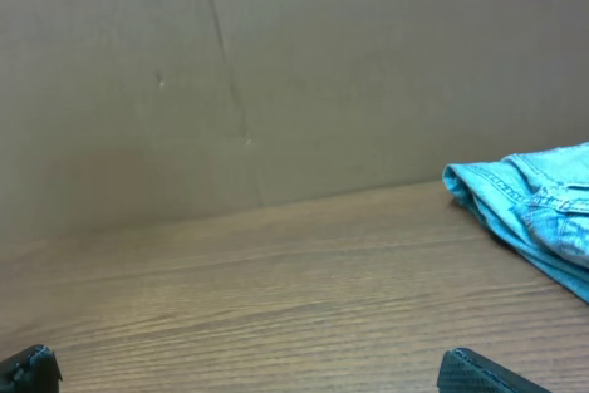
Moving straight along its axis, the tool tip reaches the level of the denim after 24.2 centimetres.
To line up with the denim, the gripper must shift right.
